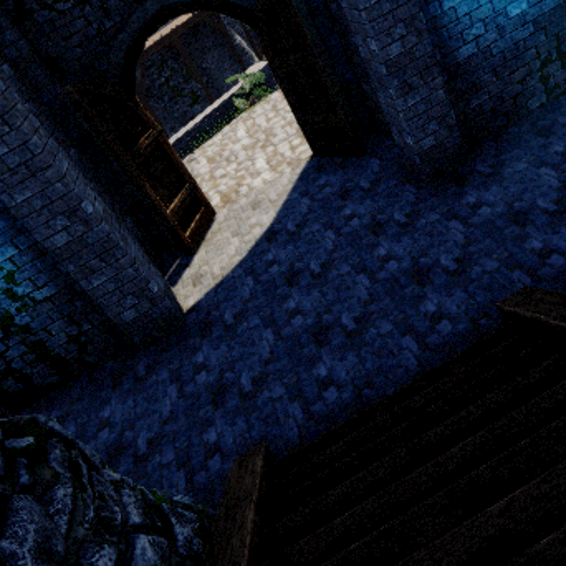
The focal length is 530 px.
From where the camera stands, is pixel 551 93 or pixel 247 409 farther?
pixel 551 93

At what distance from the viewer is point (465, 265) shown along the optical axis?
21.2 ft

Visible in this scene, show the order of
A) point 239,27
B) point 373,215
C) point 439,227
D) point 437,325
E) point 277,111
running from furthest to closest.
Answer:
point 239,27 > point 277,111 > point 373,215 > point 439,227 > point 437,325

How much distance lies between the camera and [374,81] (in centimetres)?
782

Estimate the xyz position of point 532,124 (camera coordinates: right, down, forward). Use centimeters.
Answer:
(404, -256, 808)

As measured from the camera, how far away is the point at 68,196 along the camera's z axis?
280 inches

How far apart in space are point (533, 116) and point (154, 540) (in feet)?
26.6

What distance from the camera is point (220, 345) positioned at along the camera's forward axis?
25.3 feet

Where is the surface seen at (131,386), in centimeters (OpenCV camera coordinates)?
(-214, 147, 799)

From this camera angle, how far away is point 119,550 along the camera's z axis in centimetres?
323

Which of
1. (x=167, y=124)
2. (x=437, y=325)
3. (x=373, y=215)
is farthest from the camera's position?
(x=167, y=124)

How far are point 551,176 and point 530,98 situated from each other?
6.61 ft

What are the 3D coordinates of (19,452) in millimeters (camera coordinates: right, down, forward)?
(-1480, 953, 3221)

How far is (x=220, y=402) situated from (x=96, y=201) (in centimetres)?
337

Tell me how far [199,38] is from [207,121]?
55.7 ft

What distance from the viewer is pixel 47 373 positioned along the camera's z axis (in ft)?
28.6

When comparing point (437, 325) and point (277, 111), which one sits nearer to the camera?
point (437, 325)

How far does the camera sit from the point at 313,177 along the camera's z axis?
33.8 feet

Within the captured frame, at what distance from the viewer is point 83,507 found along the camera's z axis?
10.6 feet

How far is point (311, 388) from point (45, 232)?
4078 millimetres

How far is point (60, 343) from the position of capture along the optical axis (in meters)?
8.50

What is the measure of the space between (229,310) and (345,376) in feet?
8.92
